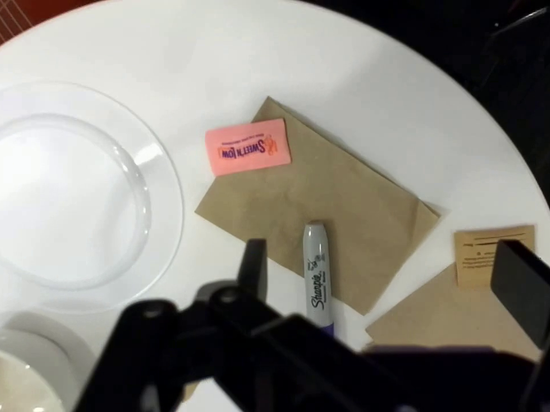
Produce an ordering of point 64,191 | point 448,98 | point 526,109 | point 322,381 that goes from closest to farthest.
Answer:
point 322,381
point 448,98
point 64,191
point 526,109

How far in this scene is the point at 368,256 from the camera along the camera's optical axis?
13.36 inches

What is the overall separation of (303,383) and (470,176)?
28.6cm

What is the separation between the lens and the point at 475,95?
103.3cm

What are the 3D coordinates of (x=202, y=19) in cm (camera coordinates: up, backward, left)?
(13.1, -29.9, 5.0)

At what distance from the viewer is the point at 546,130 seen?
3.422 ft

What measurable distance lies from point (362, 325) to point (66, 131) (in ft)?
0.924

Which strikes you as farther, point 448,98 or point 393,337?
point 393,337

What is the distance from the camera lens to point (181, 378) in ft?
0.375

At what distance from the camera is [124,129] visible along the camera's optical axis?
32.4 cm

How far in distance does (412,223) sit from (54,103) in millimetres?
286

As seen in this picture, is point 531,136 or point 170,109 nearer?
point 170,109

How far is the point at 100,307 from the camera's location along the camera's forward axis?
36.3 centimetres

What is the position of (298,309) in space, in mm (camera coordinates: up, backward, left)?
(-88, -356, -21)

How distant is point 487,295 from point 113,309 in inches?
12.49

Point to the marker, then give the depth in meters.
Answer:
[318,275], 0.333 meters

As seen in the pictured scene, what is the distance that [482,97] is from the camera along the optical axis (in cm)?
103.5

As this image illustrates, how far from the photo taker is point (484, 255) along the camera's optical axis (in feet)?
1.099
